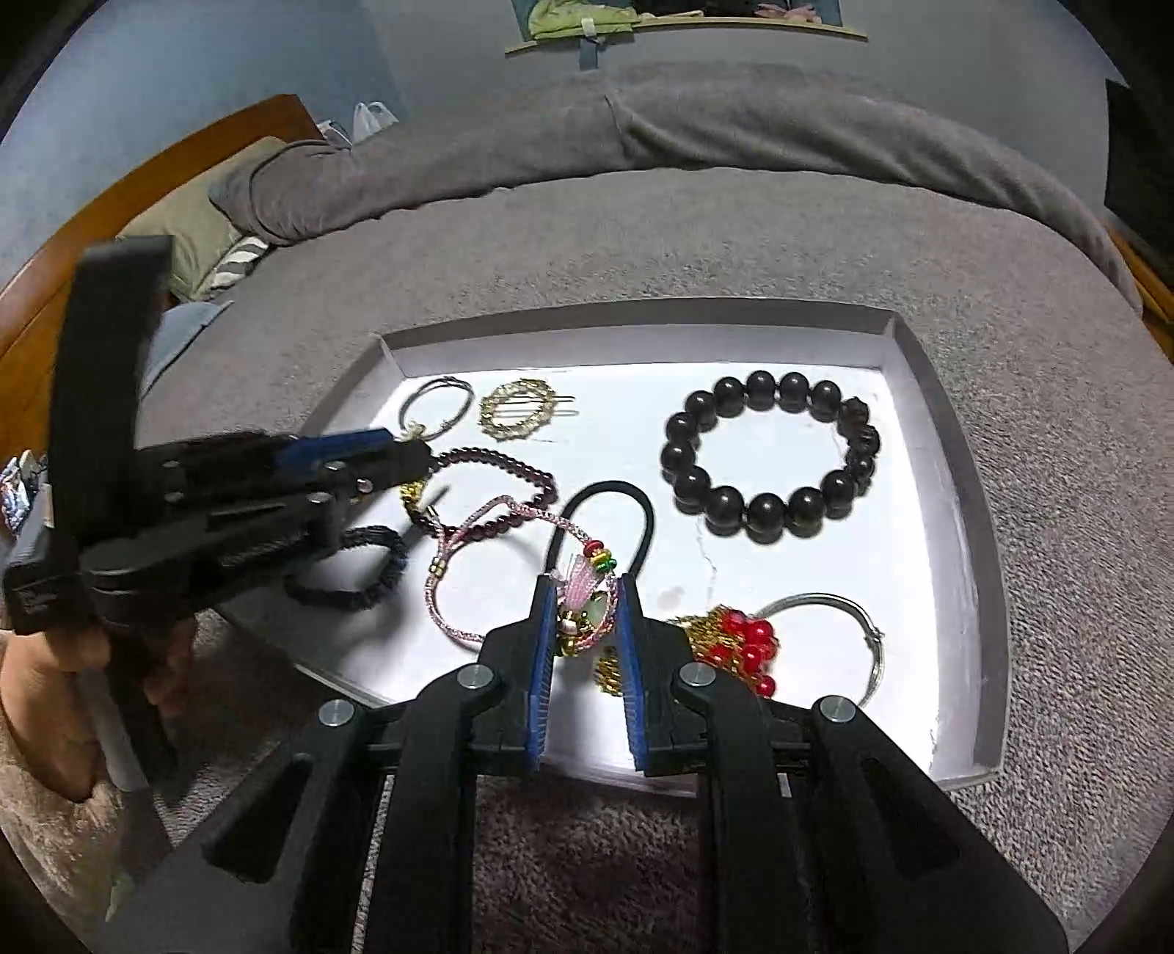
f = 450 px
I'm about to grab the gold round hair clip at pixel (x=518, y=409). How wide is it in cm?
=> Approx. 4.2 centimeters.
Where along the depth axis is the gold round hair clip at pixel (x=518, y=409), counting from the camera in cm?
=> Approx. 22.6 centimeters.
